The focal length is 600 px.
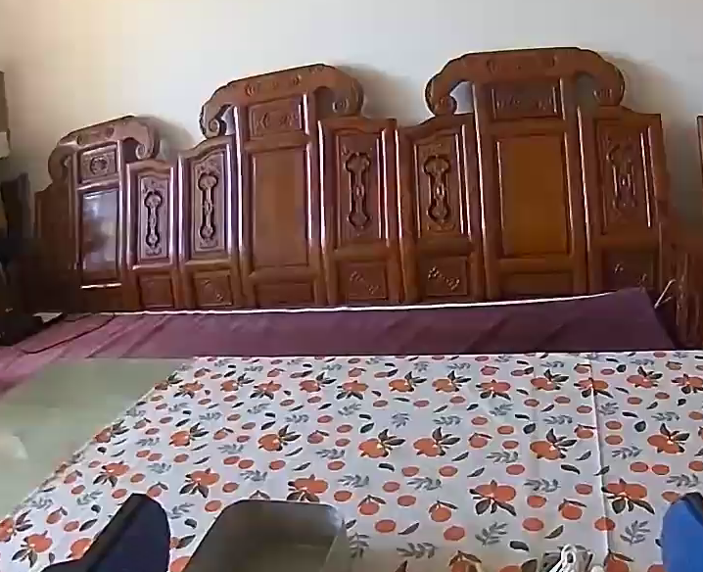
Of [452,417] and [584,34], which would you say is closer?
[452,417]

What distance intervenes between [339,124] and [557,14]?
0.676m

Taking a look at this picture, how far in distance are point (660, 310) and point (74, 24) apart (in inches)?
83.43

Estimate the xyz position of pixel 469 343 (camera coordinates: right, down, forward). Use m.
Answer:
(0.249, 0.121, 1.258)

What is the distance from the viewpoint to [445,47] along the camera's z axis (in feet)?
5.109

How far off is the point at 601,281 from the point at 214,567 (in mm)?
1244

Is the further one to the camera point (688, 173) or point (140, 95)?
point (140, 95)

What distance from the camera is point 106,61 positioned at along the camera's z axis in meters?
1.906

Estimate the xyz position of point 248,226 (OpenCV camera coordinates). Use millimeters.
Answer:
(-309, -178, 1781)

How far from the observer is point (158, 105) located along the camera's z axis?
1883 millimetres

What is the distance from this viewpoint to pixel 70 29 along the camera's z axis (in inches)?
75.59

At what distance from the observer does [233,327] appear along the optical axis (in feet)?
5.263

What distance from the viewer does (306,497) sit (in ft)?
2.069

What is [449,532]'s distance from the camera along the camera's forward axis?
21.22 inches

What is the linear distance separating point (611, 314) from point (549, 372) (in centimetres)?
54.5

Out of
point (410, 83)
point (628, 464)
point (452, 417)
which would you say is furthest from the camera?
point (410, 83)

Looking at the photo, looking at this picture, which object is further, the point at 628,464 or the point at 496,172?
the point at 496,172

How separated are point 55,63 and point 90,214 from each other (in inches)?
24.40

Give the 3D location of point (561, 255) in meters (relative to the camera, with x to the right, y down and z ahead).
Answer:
(0.532, -0.084, 1.475)

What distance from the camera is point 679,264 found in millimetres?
1131

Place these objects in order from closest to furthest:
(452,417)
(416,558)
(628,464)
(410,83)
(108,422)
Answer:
(416,558)
(628,464)
(452,417)
(108,422)
(410,83)

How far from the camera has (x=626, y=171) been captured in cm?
140.4

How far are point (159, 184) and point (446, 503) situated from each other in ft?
5.231
